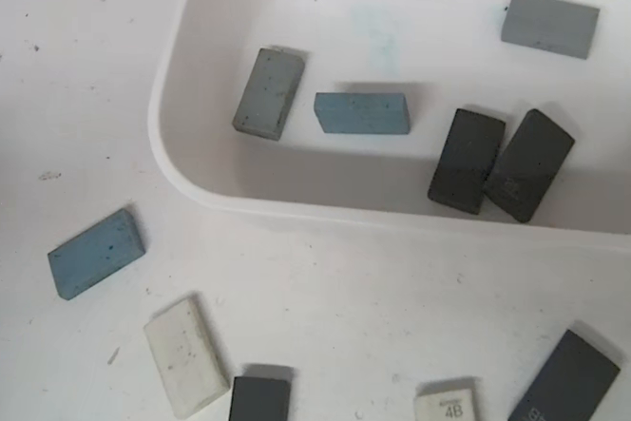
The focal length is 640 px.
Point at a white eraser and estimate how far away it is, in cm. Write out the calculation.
Location: (195, 385)
Edge pixels: (167, 309), (203, 406)
Apparent span = sqrt((203 - 167)**2 + (406 - 309)**2) = 103 px
Real span ~ 4.5 cm
Distance from the camera = focal length * real span / apparent span = 640 * 4.5 / 103 = 28.0 cm
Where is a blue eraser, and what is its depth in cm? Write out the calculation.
Location: (106, 246)
Edge pixels: (54, 278), (137, 228)
Apparent span = sqrt((137 - 54)**2 + (278 - 228)**2) = 97 px
Real span ~ 4.7 cm
Distance from the camera = focal length * real span / apparent span = 640 * 4.7 / 97 = 31.0 cm
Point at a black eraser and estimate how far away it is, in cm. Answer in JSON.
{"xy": [550, 416], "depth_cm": 25.9}
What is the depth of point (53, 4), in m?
0.41
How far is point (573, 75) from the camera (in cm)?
32.4
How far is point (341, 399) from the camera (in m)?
0.28
